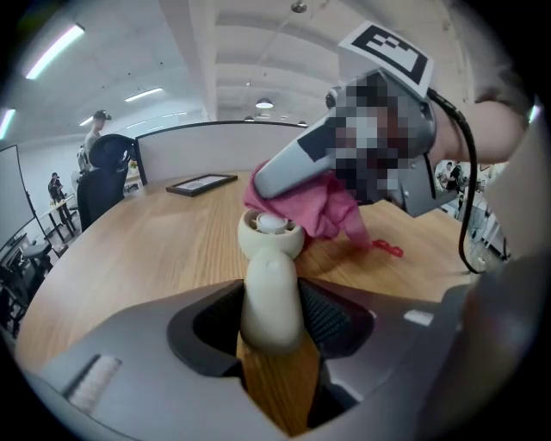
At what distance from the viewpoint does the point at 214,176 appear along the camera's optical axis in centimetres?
49.6

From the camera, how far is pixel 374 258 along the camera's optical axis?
0.14 meters

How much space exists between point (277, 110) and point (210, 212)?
7032mm

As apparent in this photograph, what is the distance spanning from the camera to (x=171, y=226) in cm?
19.6

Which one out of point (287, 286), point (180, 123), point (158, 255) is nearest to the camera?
point (287, 286)

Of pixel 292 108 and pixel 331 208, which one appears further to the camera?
pixel 292 108

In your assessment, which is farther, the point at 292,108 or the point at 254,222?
the point at 292,108

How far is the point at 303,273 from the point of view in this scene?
0.13 m

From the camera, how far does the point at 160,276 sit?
0.369 feet

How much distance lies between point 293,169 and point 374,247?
0.573 ft

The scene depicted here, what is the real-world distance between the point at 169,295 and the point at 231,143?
2.196ft

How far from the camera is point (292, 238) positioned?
0.377 feet

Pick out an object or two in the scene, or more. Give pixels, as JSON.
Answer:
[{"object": "cloth", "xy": [324, 207]}]

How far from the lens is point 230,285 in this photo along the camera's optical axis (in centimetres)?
8.7

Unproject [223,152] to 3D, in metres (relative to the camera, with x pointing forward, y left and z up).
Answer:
(0.587, 0.250, 0.336)

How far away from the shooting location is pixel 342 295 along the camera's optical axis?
62 millimetres

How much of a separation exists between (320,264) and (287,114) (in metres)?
7.27

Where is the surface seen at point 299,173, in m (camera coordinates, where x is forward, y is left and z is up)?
(0.087, -0.018, 0.032)
